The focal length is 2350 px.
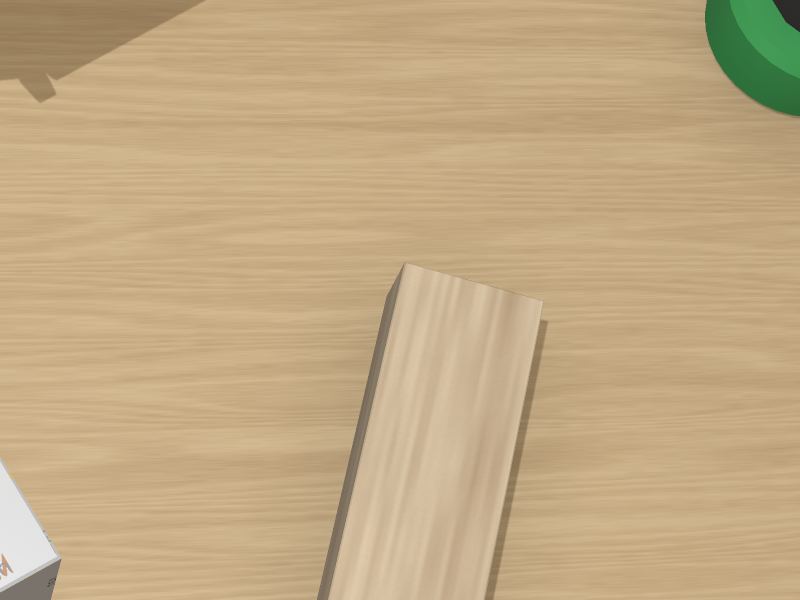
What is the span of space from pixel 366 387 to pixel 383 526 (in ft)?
0.22

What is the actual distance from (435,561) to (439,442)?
4.2 centimetres

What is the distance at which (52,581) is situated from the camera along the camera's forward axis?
596 mm

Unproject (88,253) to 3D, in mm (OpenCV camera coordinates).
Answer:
(-111, -17, 833)

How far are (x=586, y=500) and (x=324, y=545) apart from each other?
97mm

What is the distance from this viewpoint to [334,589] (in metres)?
0.77

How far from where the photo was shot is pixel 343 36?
88.7 centimetres

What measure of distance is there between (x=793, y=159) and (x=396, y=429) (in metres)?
0.21

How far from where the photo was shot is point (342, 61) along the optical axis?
88.3 cm

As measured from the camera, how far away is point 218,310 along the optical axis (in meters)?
0.83

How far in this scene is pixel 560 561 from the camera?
32.54 inches

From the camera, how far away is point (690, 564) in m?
0.84

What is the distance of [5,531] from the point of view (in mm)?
577

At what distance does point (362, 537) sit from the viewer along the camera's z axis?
0.78 metres

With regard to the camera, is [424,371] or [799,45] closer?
[424,371]

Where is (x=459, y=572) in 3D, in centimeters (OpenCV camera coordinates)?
(2.0, 9.1, 78.2)

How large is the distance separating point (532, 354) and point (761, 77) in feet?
0.52

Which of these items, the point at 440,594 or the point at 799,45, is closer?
the point at 440,594

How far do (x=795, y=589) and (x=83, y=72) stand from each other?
31.9 cm

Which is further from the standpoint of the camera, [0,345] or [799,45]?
[799,45]

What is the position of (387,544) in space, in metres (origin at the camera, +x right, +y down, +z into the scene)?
(-0.004, 0.081, 0.780)
